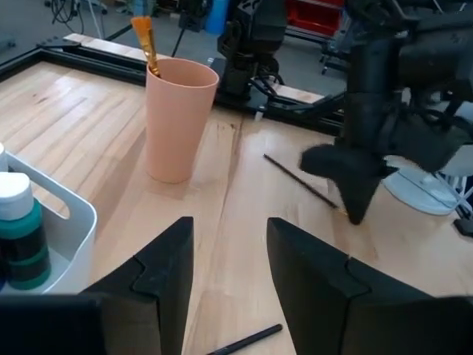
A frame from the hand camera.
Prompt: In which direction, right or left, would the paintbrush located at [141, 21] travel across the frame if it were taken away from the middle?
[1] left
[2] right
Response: [1]

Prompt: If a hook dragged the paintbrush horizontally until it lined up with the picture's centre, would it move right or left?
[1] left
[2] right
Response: [2]

